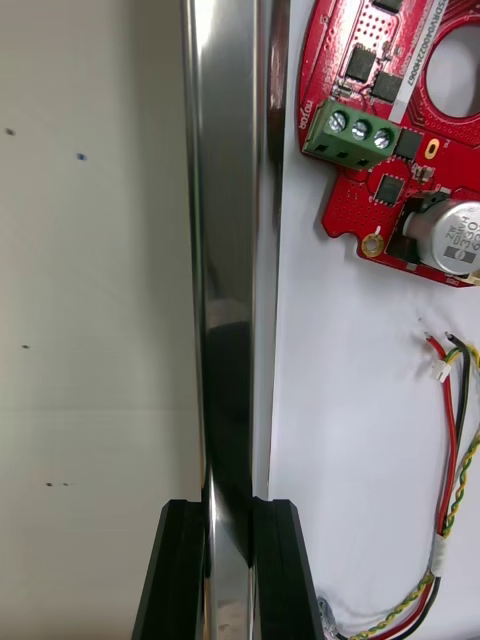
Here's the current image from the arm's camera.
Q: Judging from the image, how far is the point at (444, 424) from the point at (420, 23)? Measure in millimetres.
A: 142 mm
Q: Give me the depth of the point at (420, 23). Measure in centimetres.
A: 11 cm
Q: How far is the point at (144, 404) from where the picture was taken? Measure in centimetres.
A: 14 cm
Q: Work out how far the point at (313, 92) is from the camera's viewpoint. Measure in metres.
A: 0.11 m
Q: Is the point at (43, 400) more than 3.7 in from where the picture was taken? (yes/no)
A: yes
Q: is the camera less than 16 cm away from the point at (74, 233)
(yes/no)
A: yes
